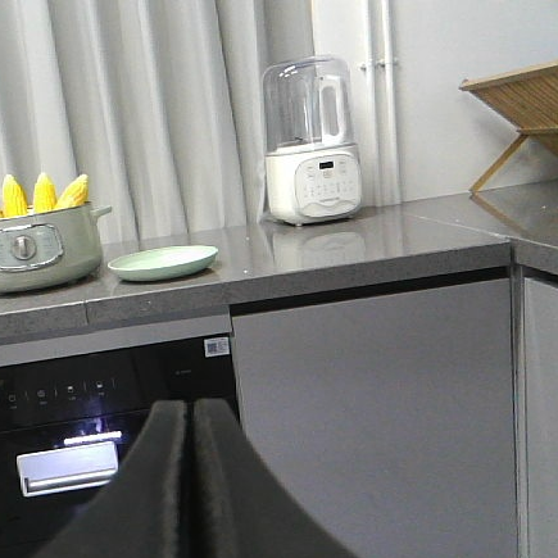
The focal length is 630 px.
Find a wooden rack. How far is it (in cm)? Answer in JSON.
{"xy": [552, 101], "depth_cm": 128.0}
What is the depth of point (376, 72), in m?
1.555
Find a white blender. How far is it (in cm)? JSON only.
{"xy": [312, 154], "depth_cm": 139.4}
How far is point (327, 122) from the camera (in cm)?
143.7
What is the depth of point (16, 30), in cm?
151.3
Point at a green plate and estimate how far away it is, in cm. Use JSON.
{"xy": [200, 255], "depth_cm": 115.4}
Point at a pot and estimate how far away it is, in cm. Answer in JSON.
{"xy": [35, 250], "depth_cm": 106.2}
